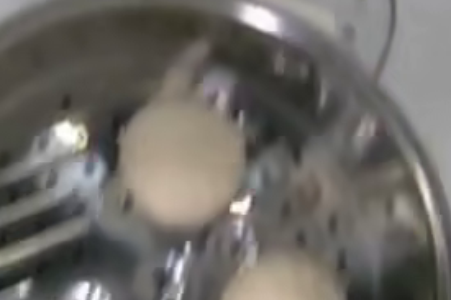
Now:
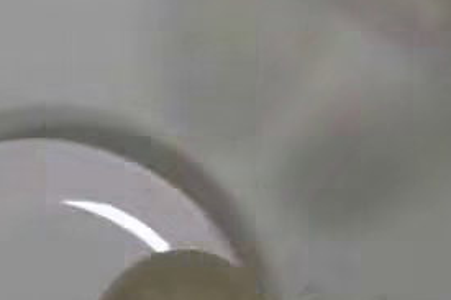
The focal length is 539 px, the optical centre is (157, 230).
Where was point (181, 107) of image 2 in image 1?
out of view
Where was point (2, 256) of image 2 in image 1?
out of view
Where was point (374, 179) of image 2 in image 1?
out of view
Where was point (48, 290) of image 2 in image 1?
out of view
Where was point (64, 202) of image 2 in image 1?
out of view
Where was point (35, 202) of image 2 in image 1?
out of view
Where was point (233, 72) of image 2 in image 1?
out of view
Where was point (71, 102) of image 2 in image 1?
out of view
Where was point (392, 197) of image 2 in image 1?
out of view
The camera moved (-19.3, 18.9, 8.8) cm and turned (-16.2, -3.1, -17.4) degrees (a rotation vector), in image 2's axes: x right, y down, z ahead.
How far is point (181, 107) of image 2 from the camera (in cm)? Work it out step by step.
Match in image 1: out of view, so can't triangulate
Estimated depth: about 38.6 cm
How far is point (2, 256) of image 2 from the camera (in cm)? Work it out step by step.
Match in image 1: out of view, so can't triangulate
Estimated depth: about 38.5 cm
